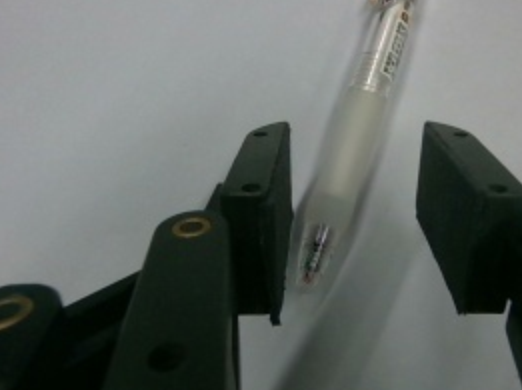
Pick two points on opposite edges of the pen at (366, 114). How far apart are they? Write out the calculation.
True size ≈ 1.4 cm
Endpoints: (339, 105), (384, 120)
Size in the image = √((384 − 339)² + (120 − 105)²) = 47 px
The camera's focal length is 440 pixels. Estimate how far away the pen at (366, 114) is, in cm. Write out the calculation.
Depth = focal length × true size / size in the image = 440 × 1.4 / 47 = 13.1 cm
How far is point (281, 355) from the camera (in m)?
0.101
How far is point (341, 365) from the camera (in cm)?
10.1
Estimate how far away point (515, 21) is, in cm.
14.1
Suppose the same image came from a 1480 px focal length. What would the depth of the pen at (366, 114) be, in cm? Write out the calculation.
Depth = focal length × true size / size in the image = 1480 × 1.4 / 47 = 44.1 cm
